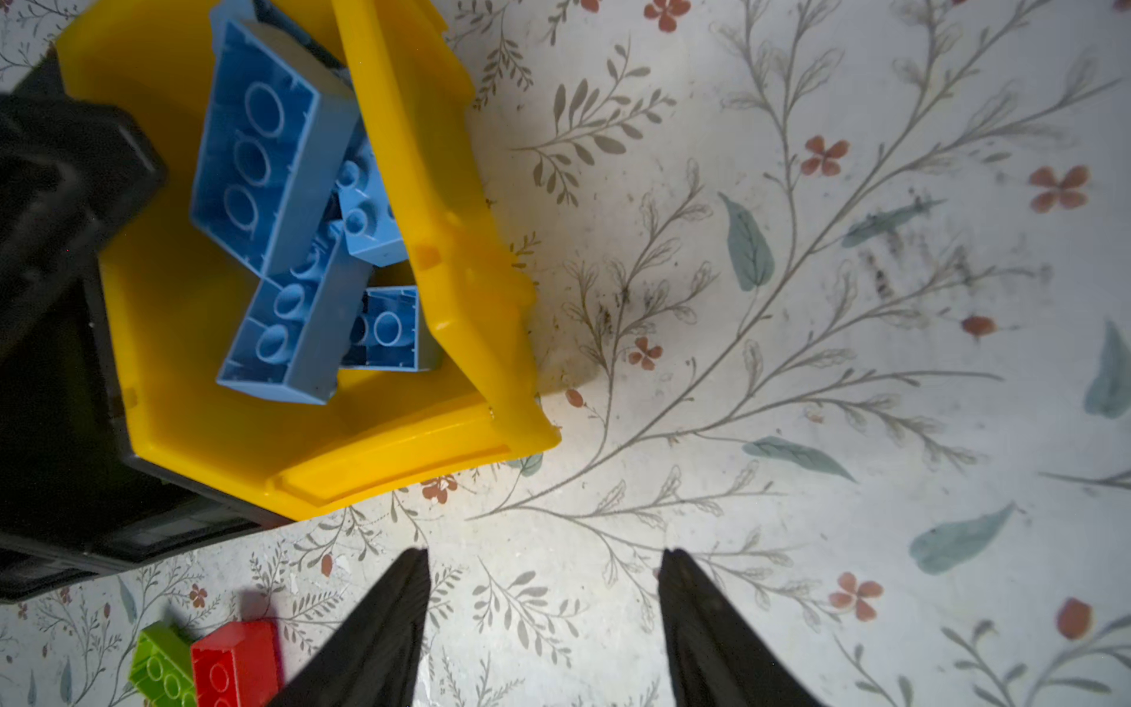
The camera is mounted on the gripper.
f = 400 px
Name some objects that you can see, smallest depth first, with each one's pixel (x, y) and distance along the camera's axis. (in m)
1. blue toy brick: [280, 127], 0.124 m
2. blue toy brick: [373, 234], 0.139 m
3. yellow plastic bin: [177, 303], 0.141 m
4. blue toy brick: [291, 342], 0.141 m
5. blue toy brick: [390, 331], 0.164 m
6. red toy brick: [236, 665], 0.193 m
7. green toy brick: [161, 671], 0.222 m

